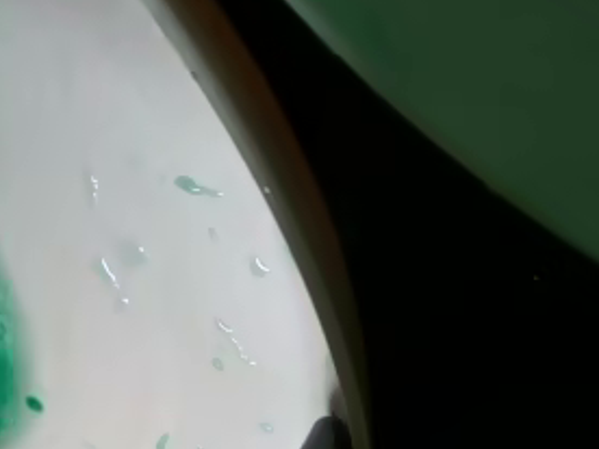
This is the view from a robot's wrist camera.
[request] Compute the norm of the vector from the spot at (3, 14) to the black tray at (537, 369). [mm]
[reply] 74 mm
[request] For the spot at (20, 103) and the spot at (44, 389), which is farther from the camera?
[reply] the spot at (44, 389)
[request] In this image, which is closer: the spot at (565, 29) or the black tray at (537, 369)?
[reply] the spot at (565, 29)
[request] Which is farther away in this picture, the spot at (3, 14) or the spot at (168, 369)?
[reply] the spot at (168, 369)
